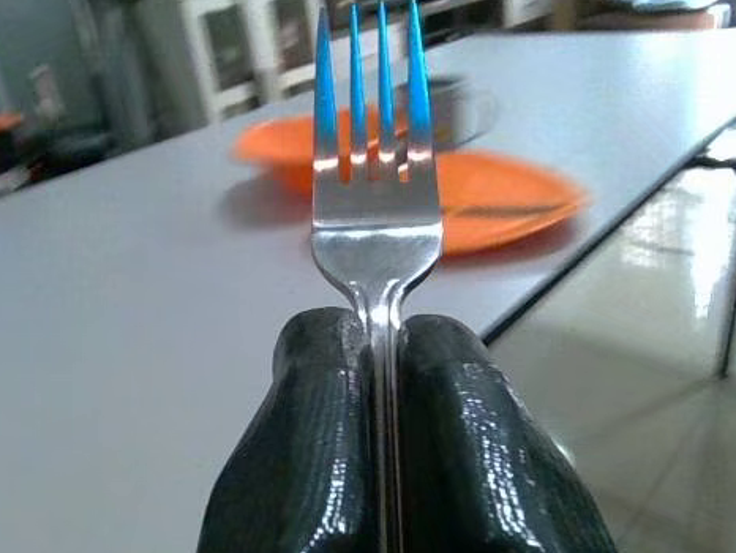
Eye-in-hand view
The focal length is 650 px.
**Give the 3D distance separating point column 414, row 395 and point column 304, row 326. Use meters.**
It's about 0.034 meters.

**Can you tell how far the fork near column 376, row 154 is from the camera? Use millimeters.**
About 138 millimeters from the camera.

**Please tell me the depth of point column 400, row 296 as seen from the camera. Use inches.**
Roughly 4.4 inches.

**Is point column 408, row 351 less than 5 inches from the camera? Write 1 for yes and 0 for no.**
1

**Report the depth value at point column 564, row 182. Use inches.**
Maybe 21.9 inches.

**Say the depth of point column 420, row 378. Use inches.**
Depth: 2.9 inches.

